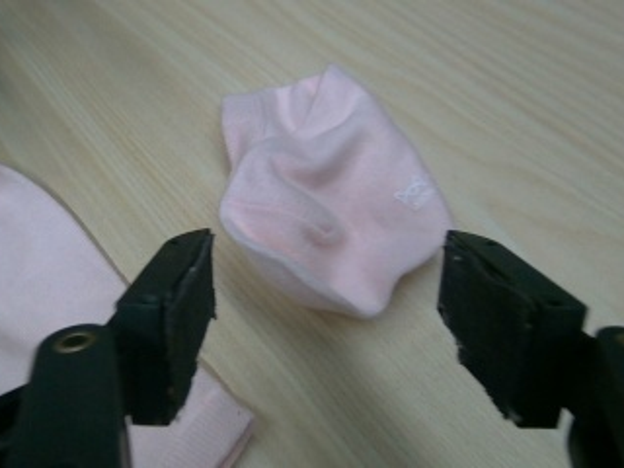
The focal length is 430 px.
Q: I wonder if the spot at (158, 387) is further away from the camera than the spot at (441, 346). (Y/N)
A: N
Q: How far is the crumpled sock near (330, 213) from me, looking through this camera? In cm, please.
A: 15.4
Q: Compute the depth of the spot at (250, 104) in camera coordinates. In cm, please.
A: 19.0
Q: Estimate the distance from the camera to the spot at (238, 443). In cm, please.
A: 13.5
